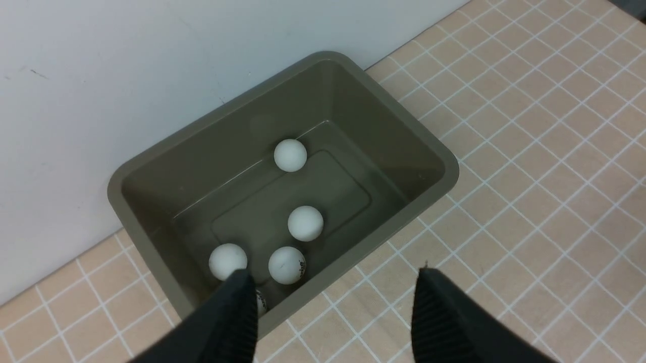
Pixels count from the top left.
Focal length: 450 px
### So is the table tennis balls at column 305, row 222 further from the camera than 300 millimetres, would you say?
yes

